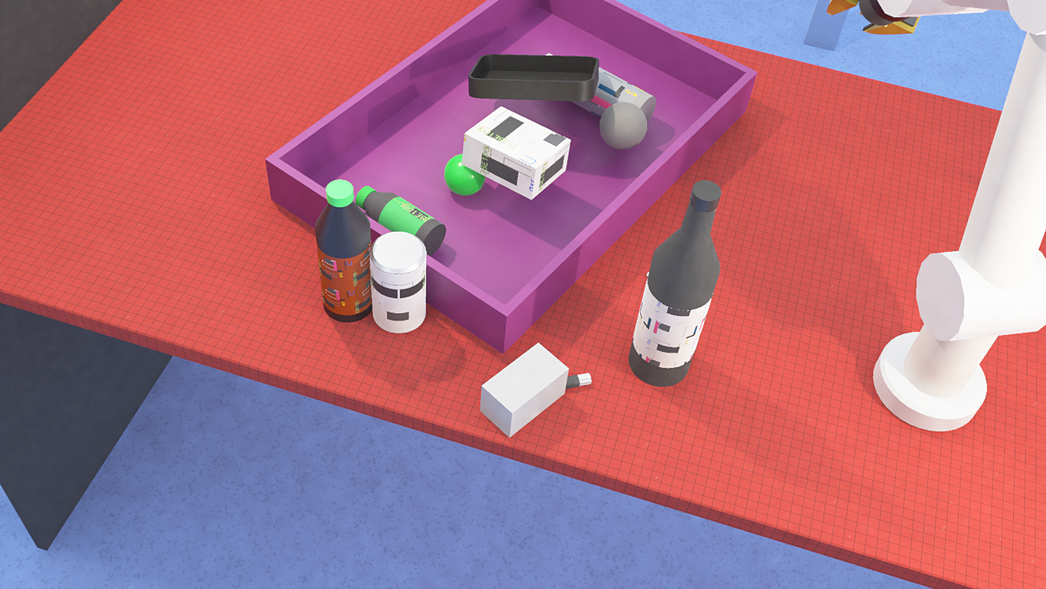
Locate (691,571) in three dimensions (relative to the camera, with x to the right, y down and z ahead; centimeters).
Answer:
(31.4, 51.6, 206.9)

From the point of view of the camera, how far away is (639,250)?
1.490 meters

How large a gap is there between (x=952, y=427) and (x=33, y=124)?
128.9 centimetres

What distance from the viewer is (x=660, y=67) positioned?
172.6 centimetres

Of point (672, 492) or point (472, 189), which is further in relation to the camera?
point (472, 189)

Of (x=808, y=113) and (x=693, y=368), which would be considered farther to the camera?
(x=808, y=113)

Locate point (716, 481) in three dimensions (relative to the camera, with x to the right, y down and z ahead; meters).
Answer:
(0.222, 0.215, 1.272)

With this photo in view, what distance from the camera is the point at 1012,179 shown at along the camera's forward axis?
111.3 cm

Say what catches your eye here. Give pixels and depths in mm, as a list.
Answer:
- plug (578, 380): 1334 mm
- ball (623, 125): 1528 mm

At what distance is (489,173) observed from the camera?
1462 millimetres

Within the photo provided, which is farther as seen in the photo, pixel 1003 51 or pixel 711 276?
pixel 1003 51

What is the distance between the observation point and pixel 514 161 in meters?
1.424

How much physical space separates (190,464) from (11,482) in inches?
14.61

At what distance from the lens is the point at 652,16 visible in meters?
3.140

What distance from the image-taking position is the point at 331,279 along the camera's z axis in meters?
1.320

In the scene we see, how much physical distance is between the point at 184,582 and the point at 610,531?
30.84 inches

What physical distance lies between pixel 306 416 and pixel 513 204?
2.936 feet

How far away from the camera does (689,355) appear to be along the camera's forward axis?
51.94 inches
